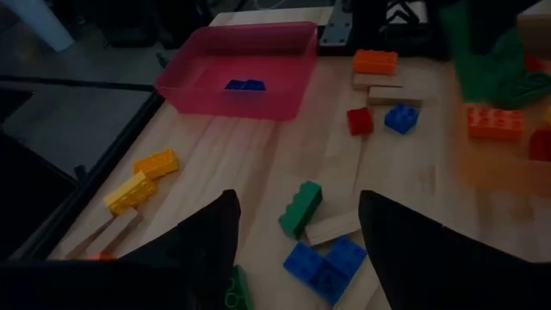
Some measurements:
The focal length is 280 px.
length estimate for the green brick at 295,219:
3 in
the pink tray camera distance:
22 in
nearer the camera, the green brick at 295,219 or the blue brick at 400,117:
the green brick
